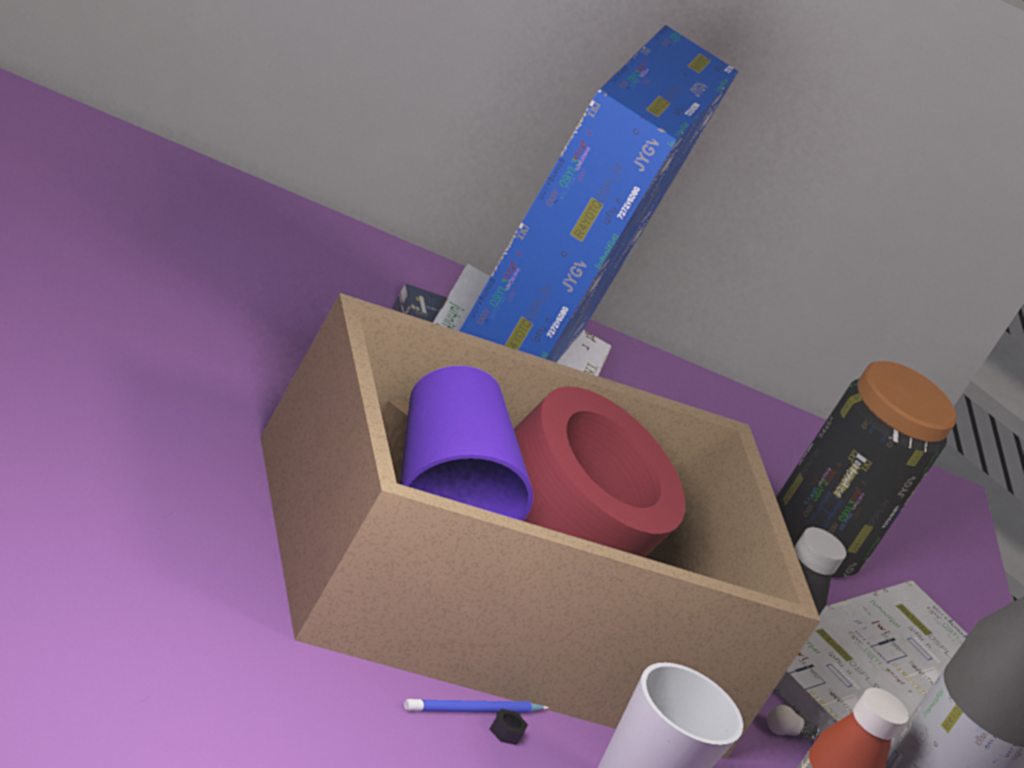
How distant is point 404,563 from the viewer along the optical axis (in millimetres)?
1944

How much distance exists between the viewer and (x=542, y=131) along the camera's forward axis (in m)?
2.56

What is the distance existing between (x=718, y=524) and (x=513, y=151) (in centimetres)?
51.1

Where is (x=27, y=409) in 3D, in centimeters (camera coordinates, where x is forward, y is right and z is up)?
(202.5, -29.6, -1.6)

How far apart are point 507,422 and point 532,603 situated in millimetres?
110

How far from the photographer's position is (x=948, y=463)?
352.8cm

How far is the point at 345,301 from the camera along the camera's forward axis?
206.2 centimetres

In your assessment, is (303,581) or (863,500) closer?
(303,581)

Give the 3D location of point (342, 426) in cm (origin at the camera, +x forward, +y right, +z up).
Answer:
(199.6, -10.2, -2.6)

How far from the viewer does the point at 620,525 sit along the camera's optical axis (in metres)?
2.02

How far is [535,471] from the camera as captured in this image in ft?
6.65

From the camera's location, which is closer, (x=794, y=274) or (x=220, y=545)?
(x=220, y=545)

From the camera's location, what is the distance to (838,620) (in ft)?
7.38

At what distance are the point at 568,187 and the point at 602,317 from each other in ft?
1.76

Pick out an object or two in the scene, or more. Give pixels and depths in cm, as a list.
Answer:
- jar (868, 459): 226.9 cm
- cup (465, 443): 195.7 cm

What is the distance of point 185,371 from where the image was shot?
2.14 metres

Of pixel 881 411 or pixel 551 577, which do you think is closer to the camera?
pixel 551 577

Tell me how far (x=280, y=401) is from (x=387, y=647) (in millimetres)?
207
